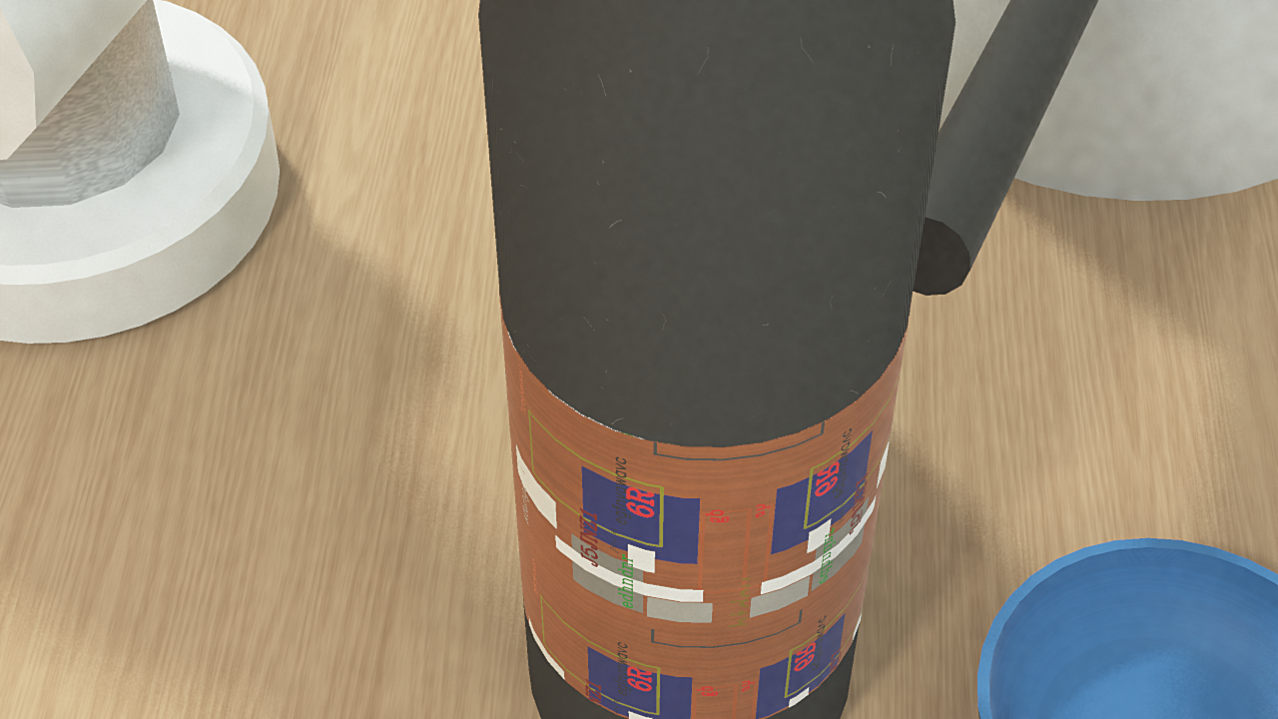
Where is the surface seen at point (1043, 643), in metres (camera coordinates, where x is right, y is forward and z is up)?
(0.109, 0.545, -0.076)

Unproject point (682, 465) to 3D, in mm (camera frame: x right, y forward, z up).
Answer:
(9, 413, -22)

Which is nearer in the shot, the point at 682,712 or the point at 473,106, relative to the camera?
the point at 682,712

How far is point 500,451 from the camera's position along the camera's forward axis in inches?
23.62

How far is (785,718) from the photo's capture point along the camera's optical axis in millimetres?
504

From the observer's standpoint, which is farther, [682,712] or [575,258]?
[682,712]

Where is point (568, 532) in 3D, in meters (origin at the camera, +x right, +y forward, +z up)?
(-0.016, 0.451, -0.038)

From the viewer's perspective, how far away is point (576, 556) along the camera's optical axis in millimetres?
456

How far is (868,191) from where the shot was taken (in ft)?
1.194

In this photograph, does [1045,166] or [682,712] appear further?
[1045,166]

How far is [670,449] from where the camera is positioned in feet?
1.343

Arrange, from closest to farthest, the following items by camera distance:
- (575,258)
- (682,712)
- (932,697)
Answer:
(575,258) < (682,712) < (932,697)

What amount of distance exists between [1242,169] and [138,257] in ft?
1.151

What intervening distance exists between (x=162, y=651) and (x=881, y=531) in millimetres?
204

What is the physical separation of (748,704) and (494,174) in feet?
0.535

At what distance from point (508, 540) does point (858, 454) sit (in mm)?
172

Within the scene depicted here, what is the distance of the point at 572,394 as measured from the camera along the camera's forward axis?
0.410 metres

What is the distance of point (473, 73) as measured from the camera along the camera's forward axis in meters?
0.704

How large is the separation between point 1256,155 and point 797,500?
29.7cm

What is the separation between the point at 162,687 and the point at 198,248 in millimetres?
142

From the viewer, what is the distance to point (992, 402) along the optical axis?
61.2 cm

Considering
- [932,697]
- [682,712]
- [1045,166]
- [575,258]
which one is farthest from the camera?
[1045,166]

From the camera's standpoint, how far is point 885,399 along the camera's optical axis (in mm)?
431
